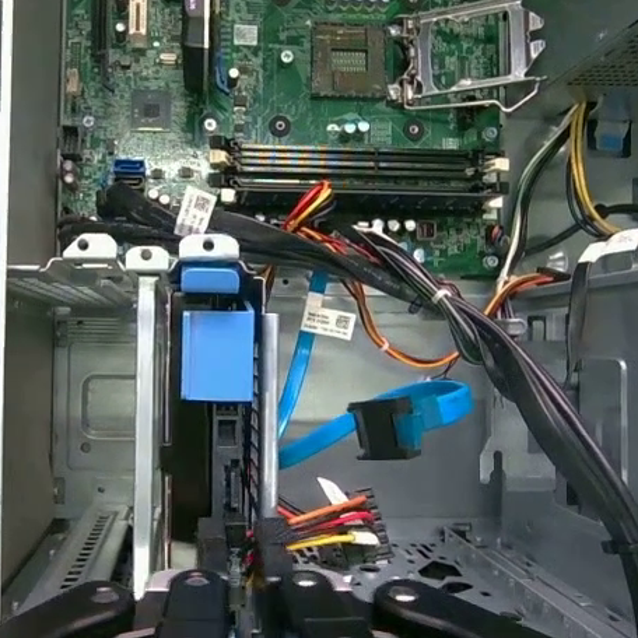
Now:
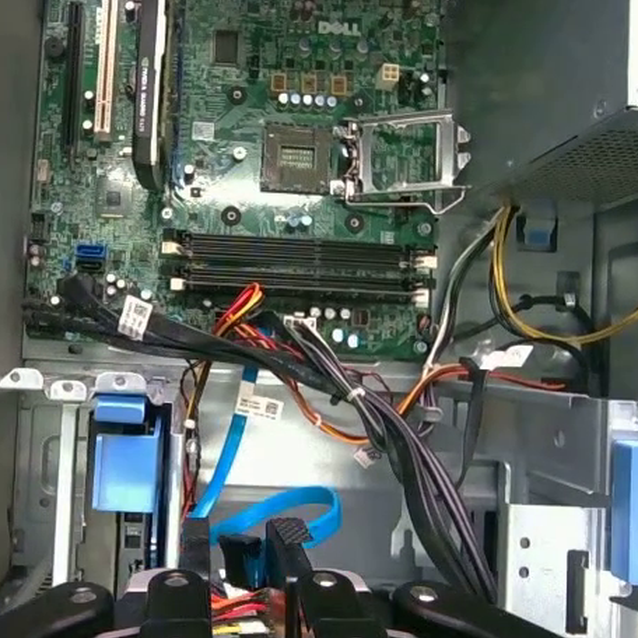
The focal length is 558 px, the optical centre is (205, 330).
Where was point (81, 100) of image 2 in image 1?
[112, 2]
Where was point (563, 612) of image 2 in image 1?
out of view
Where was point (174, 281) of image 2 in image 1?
[224, 192]
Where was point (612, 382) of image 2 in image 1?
out of view
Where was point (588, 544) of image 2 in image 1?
out of view
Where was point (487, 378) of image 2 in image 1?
[590, 270]
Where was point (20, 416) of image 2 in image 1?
[56, 353]
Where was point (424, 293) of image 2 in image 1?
[498, 197]
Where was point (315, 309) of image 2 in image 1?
[378, 221]
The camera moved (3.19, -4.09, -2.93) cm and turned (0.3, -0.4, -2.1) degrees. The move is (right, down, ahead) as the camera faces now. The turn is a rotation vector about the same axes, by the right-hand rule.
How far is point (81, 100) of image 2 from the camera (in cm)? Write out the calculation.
Same point in image 1: (112, 2)
Lens distortion: small
Corrected for the turn = (112, 2) rotated by (-0.3, 0.4, 2.1) degrees = (128, 3)
Parallax in y = 3 - 100 = -97 px
Pixels from centre = 3 - 330 = -327 px
Depth = (focal length · move down - pixels from centre · move ahead) / parallax = (558 · (-4.09) - (-327) · (-2.93)) / (-97) = (-2282.22 - 958.11) / (-97) = -3240.33 / (-97) = 33.4 cm
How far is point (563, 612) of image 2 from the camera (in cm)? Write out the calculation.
Same point in image 1: out of view, so can't triangulate
Depth ≈ 18.8 cm
